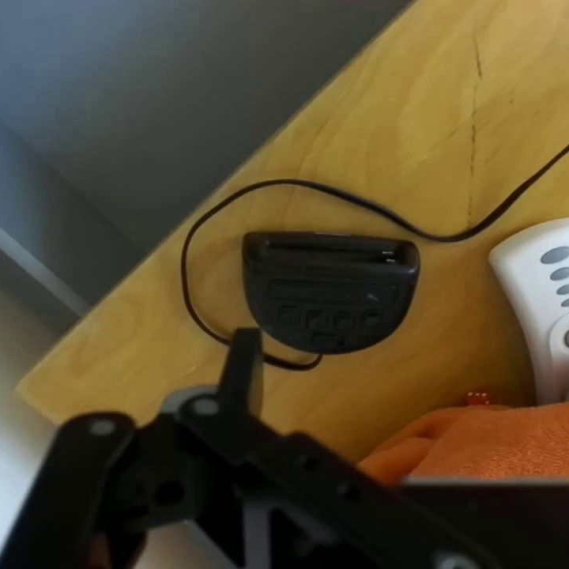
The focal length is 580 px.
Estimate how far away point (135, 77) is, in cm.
51.9
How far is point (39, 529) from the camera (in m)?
0.083
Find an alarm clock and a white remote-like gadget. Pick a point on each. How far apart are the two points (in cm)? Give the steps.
Alarm clock: pixel (331, 288), depth ≈ 31.1 cm
White remote-like gadget: pixel (552, 277), depth ≈ 32.4 cm
Offset in the image plane ≈ 12.4 cm
Depth offset = 32.4 − 31.1 = 1.3 cm
Straight-line distance = √(offset in the image plane² + depth offset²) = √(12.4² + 1.3²) = 12.5 cm
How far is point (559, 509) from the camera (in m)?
0.089
